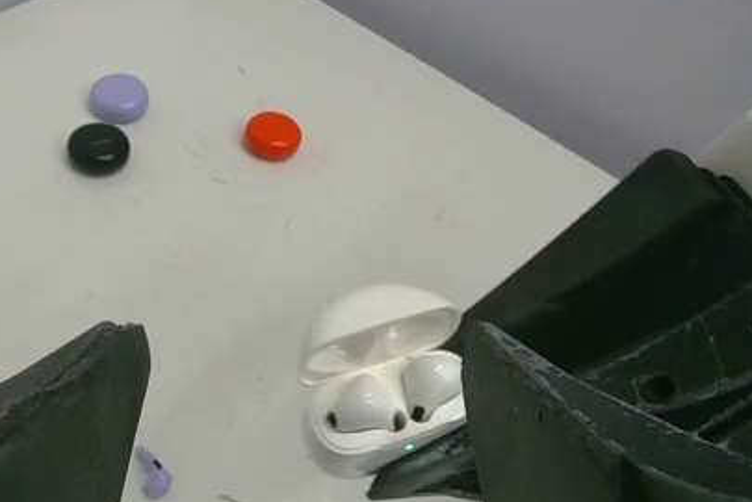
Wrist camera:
How far the fingers are from the purple earbud at 158,480?

Estimated at 31.1 centimeters.

What forward distance along the tool axis separates the fingertips from the white charging case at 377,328?

That'd be 2.3 centimeters.

Determine whether the white earbud at 431,378 is positioned to the right of the gripper in the frame.

yes

